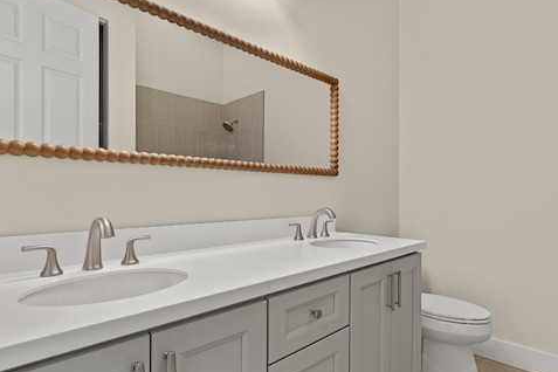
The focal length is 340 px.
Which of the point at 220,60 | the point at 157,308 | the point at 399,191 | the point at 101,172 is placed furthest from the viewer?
the point at 399,191

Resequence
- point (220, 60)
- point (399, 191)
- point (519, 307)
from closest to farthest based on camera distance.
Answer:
point (220, 60)
point (519, 307)
point (399, 191)

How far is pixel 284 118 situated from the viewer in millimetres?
1713

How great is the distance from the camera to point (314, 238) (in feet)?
5.35

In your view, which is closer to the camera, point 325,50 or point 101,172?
point 101,172

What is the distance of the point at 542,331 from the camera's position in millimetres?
1819

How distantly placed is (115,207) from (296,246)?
688mm

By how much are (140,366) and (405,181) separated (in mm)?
2197

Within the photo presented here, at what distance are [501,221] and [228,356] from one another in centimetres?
192

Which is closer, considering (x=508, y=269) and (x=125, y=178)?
(x=125, y=178)

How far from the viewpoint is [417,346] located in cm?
146

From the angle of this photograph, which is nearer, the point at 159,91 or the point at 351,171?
the point at 159,91

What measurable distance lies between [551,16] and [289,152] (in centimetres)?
166

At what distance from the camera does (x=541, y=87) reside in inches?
73.6

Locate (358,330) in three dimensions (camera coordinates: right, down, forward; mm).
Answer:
(274, 496, 1137)

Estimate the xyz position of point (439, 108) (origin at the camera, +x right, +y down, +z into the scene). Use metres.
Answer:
(1.10, -0.53, 2.29)

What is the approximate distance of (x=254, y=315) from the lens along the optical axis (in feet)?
2.68

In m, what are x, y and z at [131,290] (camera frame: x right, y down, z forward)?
(-0.41, 0.30, 0.98)

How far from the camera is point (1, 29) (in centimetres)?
95

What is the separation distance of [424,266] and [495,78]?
51.0 inches

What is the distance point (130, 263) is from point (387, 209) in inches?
70.6

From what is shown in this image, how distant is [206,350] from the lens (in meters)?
0.72

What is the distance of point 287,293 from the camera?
90 cm
